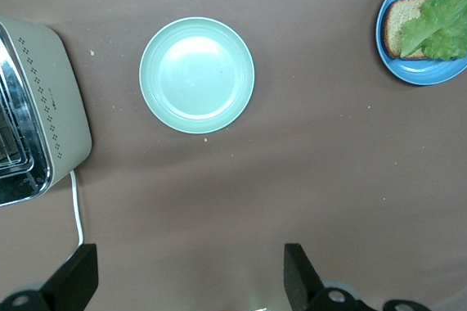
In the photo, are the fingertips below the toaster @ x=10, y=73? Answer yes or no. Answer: yes
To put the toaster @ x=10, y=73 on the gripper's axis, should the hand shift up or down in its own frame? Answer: up
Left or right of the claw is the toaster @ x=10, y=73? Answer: left
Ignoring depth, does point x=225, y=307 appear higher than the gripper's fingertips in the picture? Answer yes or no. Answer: no
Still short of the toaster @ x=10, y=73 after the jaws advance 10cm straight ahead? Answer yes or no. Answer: yes
